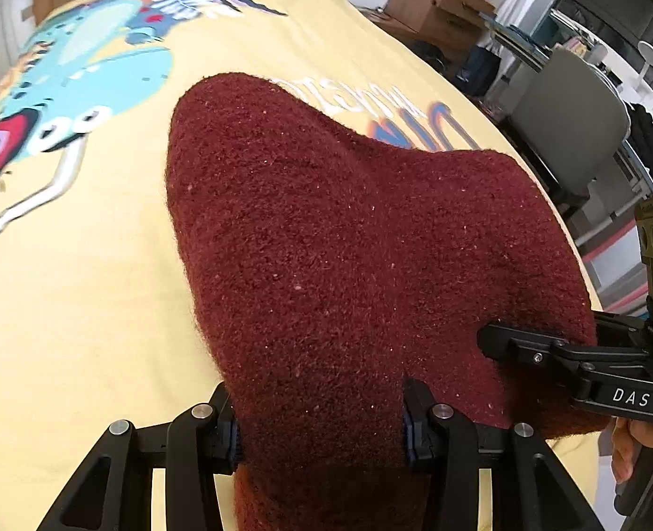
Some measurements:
Point [384, 119] appears at a camera distance of 390 mm.
Measured from the camera, point [160, 351] is 194 mm away.
Looking at point [131, 208] and point [272, 65], the one further back is point [272, 65].
Relative to the camera, point [425, 447] sits at a depth of 63 mm.
Relative to the camera, point [423, 146] sits at a depth of 380 mm.
Point [203, 359] lies at roughly 200 mm from the camera.
